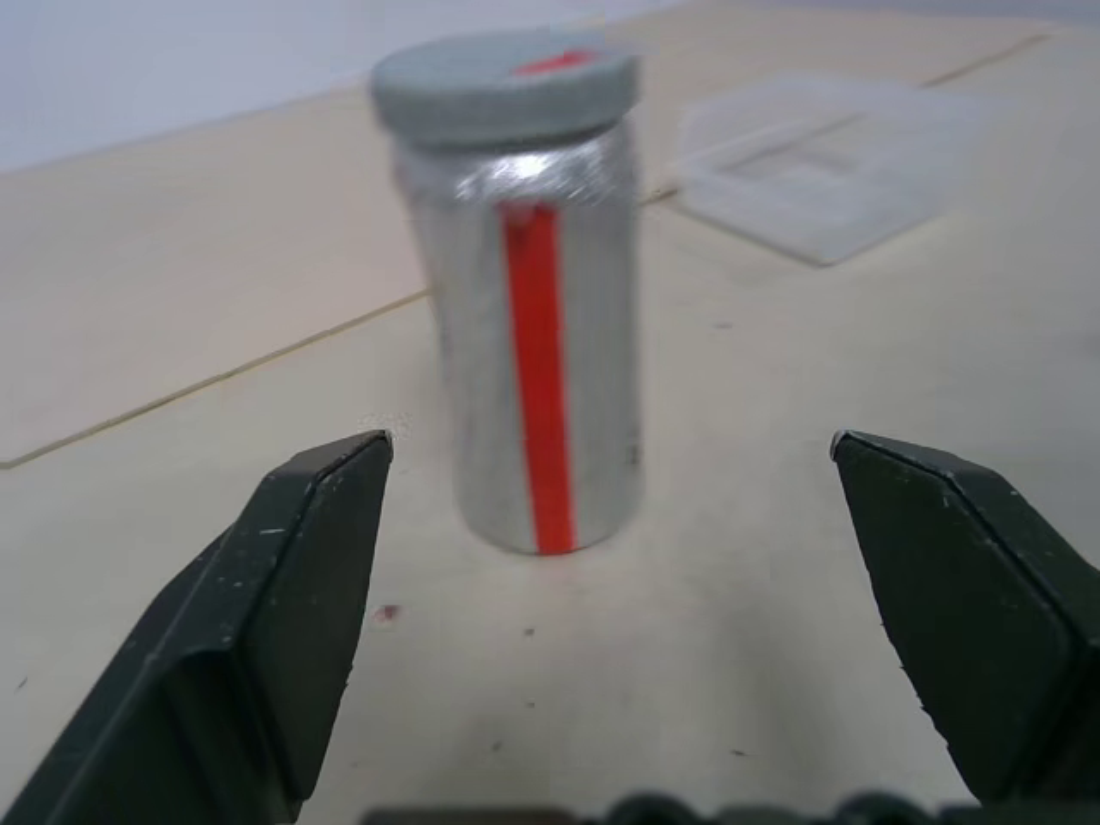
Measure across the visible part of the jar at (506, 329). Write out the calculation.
Real span ≈ 11.2 cm
Opposite edges: (504, 33), (508, 547)
Apparent span = √((508 − 504)² + (547 − 33)²) = 514 px
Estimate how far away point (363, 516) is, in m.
0.089
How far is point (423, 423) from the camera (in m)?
0.208
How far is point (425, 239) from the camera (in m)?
0.126
